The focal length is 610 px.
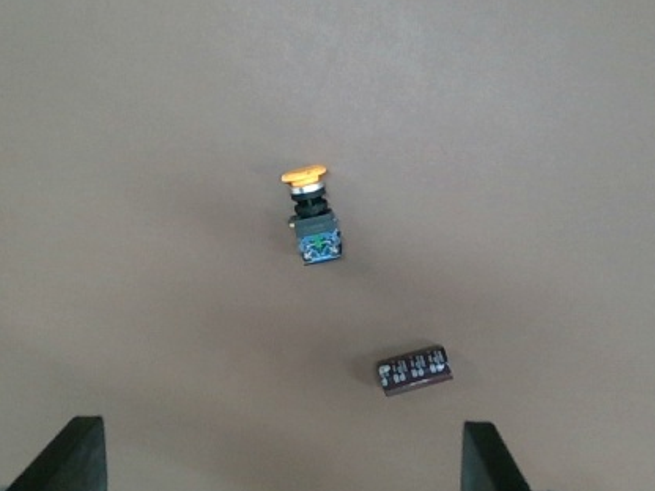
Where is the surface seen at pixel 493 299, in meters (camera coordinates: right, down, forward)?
(0.149, 0.048, 0.549)

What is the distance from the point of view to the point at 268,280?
22.00 inches

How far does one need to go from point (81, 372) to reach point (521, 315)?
1.363 ft

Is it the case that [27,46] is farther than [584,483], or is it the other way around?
[584,483]

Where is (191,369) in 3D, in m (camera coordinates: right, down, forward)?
(-0.128, 0.116, 0.579)

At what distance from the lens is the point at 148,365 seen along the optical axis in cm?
58.1

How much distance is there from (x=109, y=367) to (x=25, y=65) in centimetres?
28.8

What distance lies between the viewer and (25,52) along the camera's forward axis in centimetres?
53.3

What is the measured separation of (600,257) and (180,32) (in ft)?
1.37

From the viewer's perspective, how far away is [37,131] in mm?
546

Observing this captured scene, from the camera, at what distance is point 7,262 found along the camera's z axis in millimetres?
570

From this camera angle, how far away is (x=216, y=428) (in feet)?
1.93

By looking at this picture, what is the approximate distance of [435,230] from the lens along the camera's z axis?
54.1cm

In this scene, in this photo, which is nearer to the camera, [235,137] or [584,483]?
[235,137]

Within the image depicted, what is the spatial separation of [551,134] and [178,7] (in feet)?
1.12

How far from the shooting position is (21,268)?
0.57 meters

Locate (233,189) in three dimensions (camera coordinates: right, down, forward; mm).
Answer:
(-84, -50, 545)

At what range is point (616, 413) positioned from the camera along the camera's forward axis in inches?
22.15

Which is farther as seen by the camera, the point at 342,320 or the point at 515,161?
the point at 342,320

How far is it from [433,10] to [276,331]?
0.32m

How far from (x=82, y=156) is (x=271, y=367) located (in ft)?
0.85
